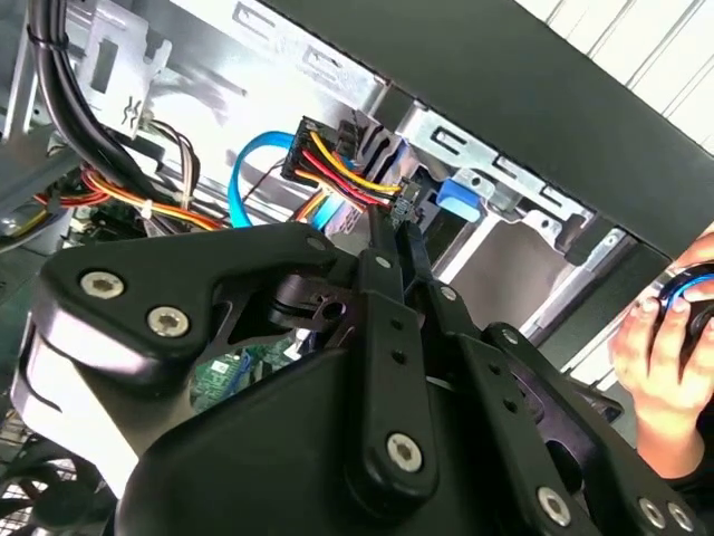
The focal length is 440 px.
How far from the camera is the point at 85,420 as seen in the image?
2.70 inches

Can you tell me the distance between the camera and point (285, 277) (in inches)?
4.10

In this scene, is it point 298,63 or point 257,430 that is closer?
point 257,430

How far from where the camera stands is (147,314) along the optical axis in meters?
0.07

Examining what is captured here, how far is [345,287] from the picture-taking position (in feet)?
0.37

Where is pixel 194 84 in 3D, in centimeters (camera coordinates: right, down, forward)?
(-10.4, -11.7, 28.4)

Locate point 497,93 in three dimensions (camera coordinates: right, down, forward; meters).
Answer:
(0.043, -0.052, 0.132)

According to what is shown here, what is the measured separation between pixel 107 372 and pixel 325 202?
0.19 metres

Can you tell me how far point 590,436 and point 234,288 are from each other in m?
0.08

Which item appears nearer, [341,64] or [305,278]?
[305,278]

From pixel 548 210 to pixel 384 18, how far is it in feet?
0.32

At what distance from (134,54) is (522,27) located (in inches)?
7.48

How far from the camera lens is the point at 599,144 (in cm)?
14.3

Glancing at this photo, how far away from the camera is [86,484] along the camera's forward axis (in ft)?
1.11

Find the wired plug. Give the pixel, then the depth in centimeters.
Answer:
[304, 151], 18.1 centimeters

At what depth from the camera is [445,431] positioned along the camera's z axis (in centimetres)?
8.2

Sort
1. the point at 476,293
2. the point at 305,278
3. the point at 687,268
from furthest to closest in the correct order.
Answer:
the point at 687,268 → the point at 476,293 → the point at 305,278

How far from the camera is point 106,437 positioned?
0.216ft
